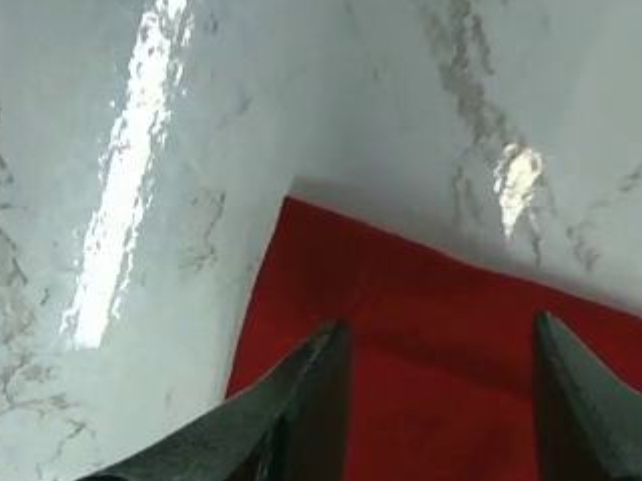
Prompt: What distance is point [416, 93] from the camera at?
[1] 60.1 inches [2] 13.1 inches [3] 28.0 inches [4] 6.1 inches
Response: 4

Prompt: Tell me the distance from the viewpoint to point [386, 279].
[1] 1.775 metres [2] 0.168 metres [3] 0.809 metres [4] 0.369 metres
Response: 2

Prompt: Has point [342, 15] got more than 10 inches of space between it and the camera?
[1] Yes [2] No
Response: 2

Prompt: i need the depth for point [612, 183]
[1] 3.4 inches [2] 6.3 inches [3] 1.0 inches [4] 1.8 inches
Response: 2

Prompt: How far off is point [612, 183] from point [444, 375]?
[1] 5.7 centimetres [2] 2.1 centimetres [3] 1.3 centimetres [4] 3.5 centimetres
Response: 1

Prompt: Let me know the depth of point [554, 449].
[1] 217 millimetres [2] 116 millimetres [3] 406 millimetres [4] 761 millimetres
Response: 2

